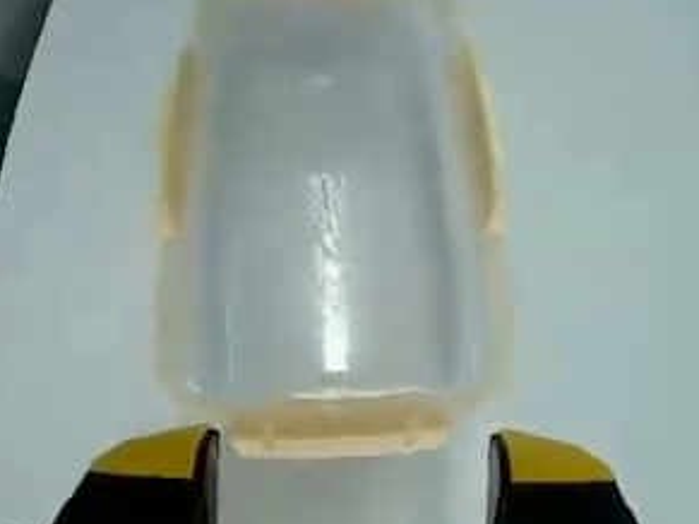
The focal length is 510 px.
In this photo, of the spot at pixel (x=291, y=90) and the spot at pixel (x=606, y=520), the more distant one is the spot at pixel (x=291, y=90).
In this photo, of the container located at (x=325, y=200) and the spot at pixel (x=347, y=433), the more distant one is the container located at (x=325, y=200).
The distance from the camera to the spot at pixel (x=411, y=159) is 24 cm.
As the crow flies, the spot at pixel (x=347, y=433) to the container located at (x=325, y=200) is 13 cm.
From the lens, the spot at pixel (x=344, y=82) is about 25 cm away.
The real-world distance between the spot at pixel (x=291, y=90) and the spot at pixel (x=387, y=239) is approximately 9 cm.
